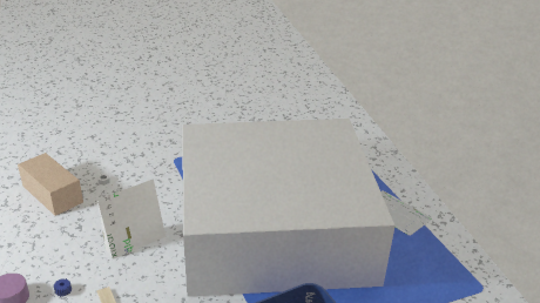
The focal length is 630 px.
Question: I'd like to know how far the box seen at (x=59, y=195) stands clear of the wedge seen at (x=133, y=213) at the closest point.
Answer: 4.1 inches.

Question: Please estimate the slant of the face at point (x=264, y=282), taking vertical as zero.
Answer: 0 degrees.

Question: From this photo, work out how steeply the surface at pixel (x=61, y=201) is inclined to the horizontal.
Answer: 90 degrees.

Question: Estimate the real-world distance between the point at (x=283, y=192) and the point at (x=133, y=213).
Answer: 7.7 inches.

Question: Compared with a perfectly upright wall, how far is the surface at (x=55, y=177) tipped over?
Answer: 90 degrees.

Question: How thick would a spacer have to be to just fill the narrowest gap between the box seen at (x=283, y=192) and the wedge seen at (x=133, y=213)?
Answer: 1.1 inches.

